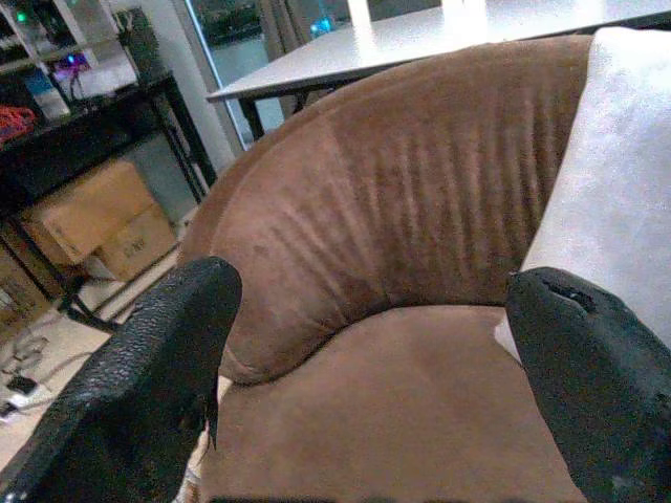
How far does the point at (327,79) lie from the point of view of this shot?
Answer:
85.7 cm
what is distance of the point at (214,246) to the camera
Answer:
61.2 cm
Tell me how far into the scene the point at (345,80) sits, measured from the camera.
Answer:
84.7 cm
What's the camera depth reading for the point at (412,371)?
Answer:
61.4 cm
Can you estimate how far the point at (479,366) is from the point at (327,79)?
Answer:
61.0 cm
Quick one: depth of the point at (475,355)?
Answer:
61.0 cm
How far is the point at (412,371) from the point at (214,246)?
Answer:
33.5 cm
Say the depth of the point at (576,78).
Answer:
57.5 cm
